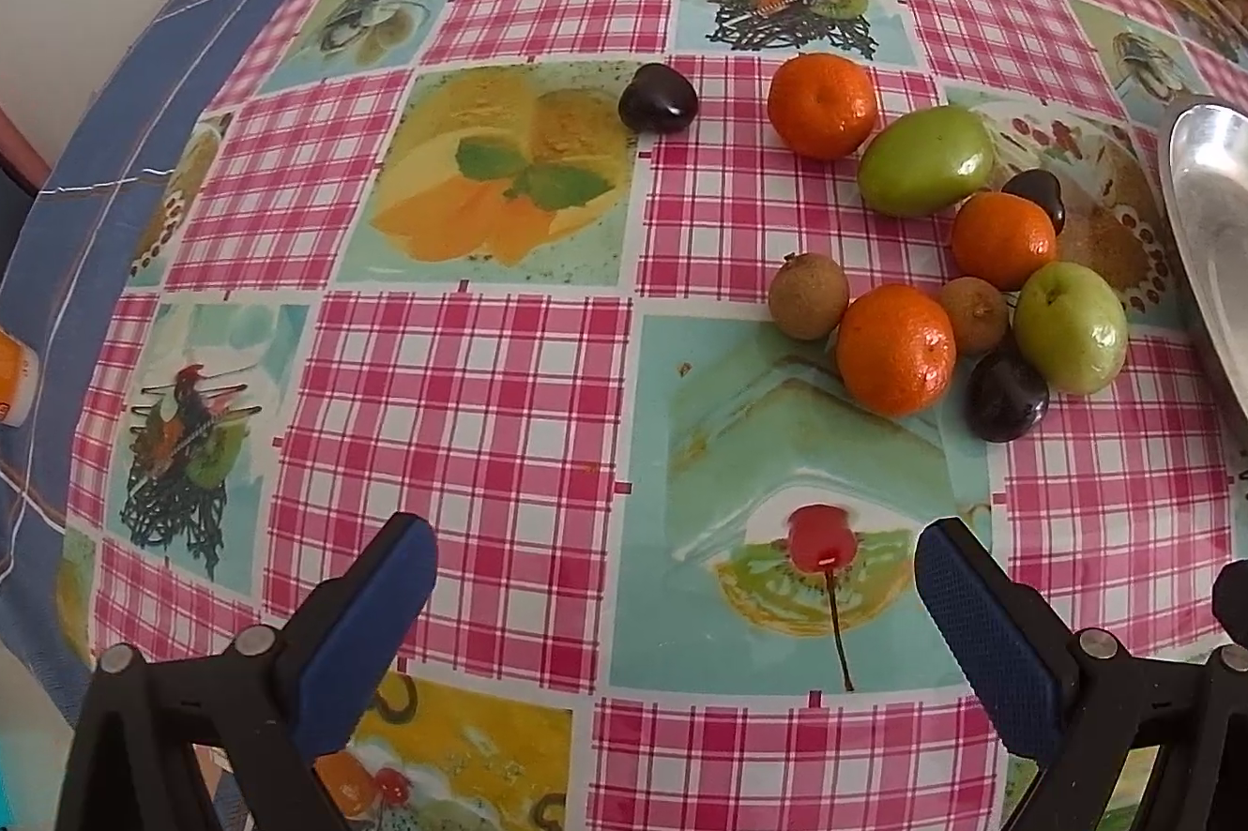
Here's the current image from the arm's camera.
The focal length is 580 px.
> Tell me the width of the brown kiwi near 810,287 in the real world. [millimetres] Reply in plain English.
To fit around the brown kiwi near 810,287, the fingers should spread 23 millimetres.
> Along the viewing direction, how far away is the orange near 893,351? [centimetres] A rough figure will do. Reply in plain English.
Along the camera's viewing axis, the orange near 893,351 is 15 centimetres out.
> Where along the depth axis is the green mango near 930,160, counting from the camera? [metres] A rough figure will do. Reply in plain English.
Measured from the camera, the green mango near 930,160 is 0.17 metres away.
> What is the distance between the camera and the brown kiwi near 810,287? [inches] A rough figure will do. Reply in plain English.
The brown kiwi near 810,287 appears at a camera distance of 6 inches.
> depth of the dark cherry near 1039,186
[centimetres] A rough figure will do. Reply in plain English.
From the lens, the dark cherry near 1039,186 is about 18 centimetres away.
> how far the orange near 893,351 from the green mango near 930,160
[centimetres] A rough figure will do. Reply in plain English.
The distance separating the orange near 893,351 and the green mango near 930,160 is roughly 7 centimetres.
